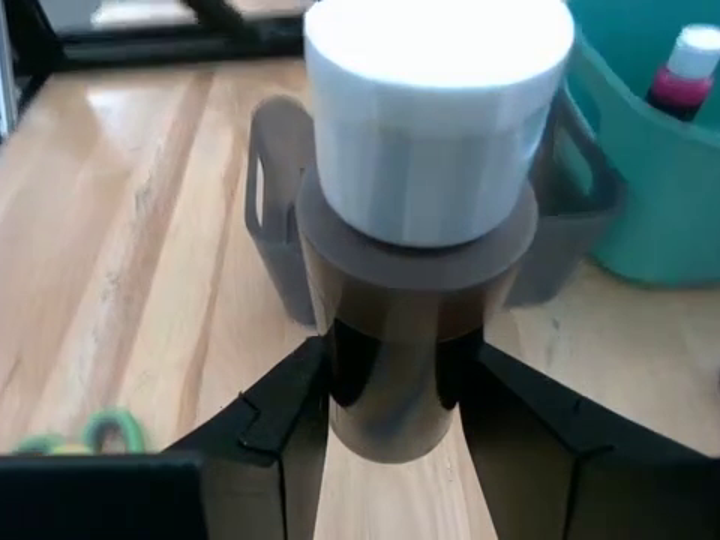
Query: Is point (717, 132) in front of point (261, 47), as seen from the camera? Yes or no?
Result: yes
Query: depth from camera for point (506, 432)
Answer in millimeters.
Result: approximately 79 mm
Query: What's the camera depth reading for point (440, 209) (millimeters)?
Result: approximately 56 mm
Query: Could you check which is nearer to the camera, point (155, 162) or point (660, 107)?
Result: point (660, 107)
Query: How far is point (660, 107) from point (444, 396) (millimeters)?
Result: approximately 332 mm
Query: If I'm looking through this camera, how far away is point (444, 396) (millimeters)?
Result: approximately 90 mm
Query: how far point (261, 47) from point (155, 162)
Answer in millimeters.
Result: approximately 186 mm
